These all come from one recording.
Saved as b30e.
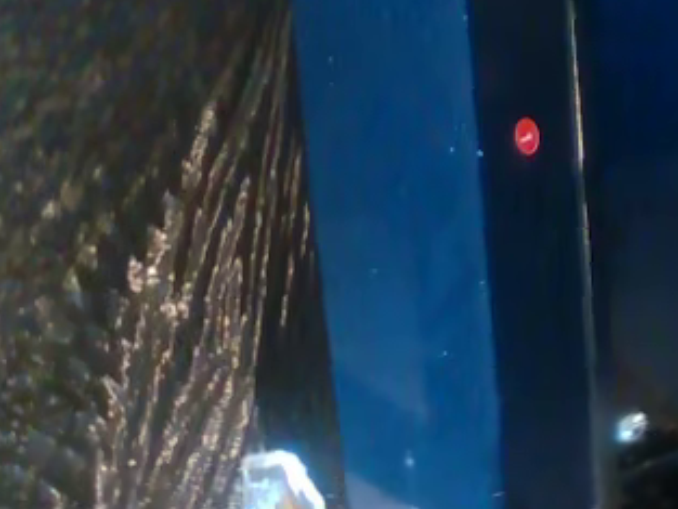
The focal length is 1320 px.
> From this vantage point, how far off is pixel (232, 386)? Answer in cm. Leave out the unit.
31.0
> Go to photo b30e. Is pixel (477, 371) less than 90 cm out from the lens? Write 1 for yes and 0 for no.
1
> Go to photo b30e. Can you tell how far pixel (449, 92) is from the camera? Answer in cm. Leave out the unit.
40.3
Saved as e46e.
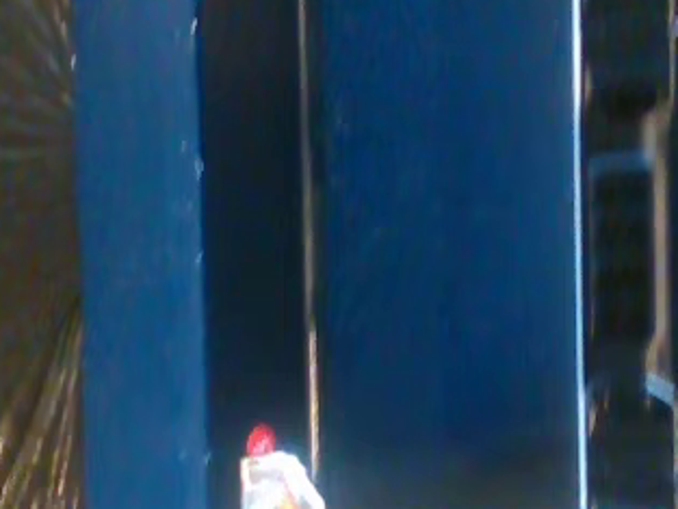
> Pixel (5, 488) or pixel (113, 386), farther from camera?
pixel (113, 386)
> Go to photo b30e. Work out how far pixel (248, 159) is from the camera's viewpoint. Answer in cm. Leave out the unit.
31.8
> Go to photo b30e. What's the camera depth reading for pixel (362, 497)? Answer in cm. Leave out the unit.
39.9
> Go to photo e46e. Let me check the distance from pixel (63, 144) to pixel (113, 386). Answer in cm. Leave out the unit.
9.3
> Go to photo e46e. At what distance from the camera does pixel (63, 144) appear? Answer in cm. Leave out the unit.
32.9
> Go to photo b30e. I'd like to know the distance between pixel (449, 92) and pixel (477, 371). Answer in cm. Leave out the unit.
8.8
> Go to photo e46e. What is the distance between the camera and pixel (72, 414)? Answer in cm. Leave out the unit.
32.8
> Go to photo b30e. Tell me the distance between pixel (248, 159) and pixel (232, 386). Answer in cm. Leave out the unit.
5.5
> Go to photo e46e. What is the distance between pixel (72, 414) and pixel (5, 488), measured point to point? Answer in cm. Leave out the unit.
2.8
